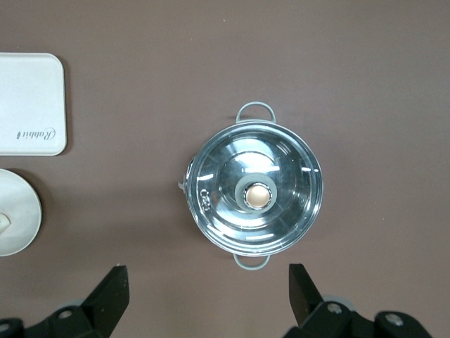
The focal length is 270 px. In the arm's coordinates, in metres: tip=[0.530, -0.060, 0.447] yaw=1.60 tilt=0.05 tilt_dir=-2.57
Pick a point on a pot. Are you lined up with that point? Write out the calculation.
Pot: at (252, 186)
Spot straight below the gripper: (224, 183)
Offset right in the picture ~ 0.047 m
Offset up in the picture ~ 0.014 m
Picture right, in the arm's axes = (cos(yaw), sin(yaw)) = (cos(1.60), sin(1.60)) = (-0.029, 1.000)
Picture up, in the arm's axes = (-sin(yaw), cos(yaw)) = (-1.000, -0.029)
Move = offset right * picture right + offset up * picture up = 0.047 * (-0.029, 1.000) + 0.014 * (-1.000, -0.029) = (-0.015, 0.047) m
Goal = tip + move = (0.530, -0.060) + (-0.015, 0.047) = (0.515, -0.013) m
Length of the move = sqrt((-0.015)**2 + 0.047**2) = 0.049 m
Lined up (within 0.02 m)? 0.049 >= 0.02, so no
